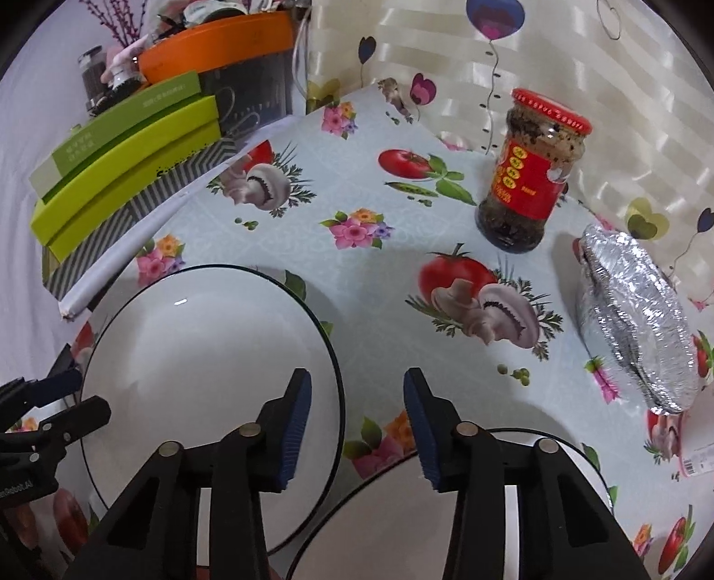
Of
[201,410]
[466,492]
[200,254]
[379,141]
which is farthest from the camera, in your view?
[379,141]

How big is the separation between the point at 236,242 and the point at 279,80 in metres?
0.36

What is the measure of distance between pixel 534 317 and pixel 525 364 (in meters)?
0.04

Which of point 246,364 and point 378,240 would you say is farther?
point 378,240

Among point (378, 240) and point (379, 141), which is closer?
point (378, 240)

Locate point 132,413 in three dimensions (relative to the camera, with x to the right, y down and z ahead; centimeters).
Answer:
(-15.4, 8.2, 13.1)

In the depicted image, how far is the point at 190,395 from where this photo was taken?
14.3 centimetres

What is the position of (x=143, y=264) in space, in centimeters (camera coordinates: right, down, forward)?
(-19.4, -2.6, 20.0)

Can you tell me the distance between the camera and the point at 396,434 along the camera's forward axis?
13.4cm

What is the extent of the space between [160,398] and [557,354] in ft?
0.90

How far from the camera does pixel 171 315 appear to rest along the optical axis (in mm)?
161

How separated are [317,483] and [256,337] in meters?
0.09

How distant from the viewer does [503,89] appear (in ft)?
0.75

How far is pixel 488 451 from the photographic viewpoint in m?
0.06

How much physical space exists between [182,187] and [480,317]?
371mm

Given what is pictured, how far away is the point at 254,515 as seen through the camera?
4.4 centimetres

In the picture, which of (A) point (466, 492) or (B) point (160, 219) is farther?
(B) point (160, 219)

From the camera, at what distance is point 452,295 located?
18.9cm

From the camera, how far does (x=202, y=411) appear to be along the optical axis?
138 millimetres

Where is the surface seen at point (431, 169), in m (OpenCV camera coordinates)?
(0.088, -0.144, 0.301)

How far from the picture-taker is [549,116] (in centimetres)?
12.4

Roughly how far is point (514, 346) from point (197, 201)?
29.0 cm

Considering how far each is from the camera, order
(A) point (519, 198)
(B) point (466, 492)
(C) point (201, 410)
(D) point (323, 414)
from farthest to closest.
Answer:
(A) point (519, 198) → (C) point (201, 410) → (D) point (323, 414) → (B) point (466, 492)
